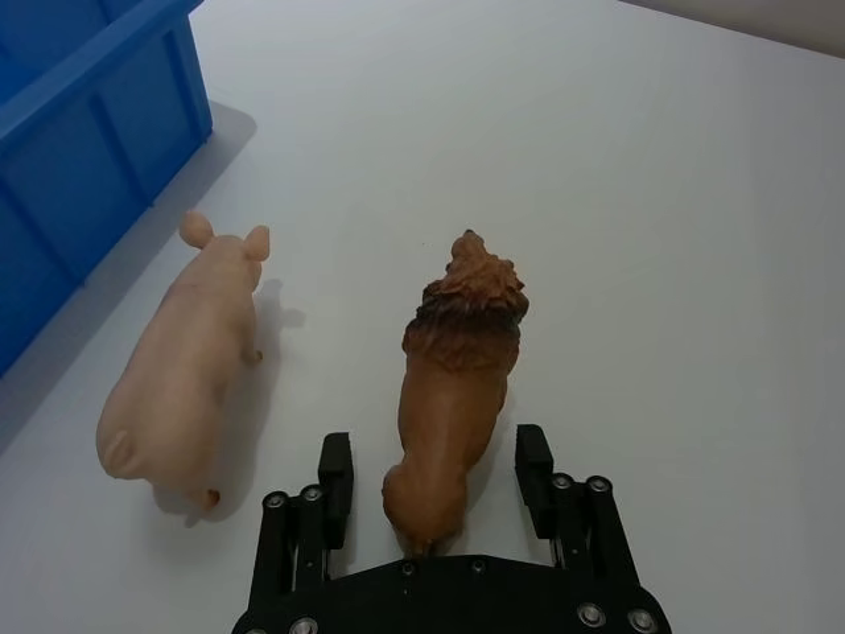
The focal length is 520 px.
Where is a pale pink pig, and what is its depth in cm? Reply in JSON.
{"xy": [186, 363], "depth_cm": 14.3}
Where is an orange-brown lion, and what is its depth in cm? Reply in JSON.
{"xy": [456, 383], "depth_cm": 14.5}
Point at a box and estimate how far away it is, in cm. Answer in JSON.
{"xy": [79, 147], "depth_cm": 18.1}
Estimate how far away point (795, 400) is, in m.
0.215
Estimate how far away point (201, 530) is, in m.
0.163
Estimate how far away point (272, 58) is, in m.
0.309
